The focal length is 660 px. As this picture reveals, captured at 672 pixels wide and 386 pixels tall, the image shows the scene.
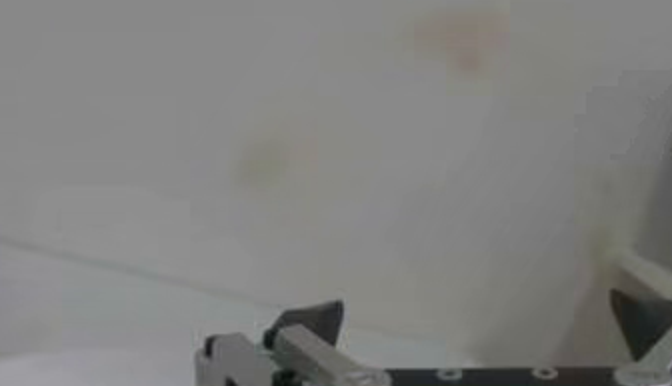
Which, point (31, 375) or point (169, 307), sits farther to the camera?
point (169, 307)

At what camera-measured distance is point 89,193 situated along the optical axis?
26.90 inches

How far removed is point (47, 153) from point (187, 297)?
189mm

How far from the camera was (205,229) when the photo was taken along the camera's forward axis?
0.695 m

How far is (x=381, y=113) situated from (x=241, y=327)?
24.8 centimetres

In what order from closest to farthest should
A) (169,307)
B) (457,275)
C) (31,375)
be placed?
(31,375) → (169,307) → (457,275)

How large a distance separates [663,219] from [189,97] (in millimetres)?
538

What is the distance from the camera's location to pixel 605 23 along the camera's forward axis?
2.204 feet

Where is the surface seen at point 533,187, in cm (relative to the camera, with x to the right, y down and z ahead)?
(21.7, -0.6, 70.5)

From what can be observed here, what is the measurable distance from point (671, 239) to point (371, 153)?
1.218 feet

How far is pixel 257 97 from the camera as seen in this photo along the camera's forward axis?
672 mm

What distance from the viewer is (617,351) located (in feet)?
2.451

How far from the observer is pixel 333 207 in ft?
2.286

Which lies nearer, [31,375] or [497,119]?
[31,375]

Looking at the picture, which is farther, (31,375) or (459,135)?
(459,135)

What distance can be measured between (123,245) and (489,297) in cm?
38.3

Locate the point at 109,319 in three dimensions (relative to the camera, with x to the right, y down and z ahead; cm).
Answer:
(-18.4, 10.3, 59.2)

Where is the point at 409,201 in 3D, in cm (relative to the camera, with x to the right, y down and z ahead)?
(7.9, 0.8, 70.0)

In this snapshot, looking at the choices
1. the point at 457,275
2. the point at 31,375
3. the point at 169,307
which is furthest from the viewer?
the point at 457,275

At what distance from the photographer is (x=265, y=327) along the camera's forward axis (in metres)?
0.660

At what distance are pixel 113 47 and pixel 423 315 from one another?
0.413 meters

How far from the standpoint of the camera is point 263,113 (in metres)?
0.675

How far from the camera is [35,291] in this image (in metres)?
0.607
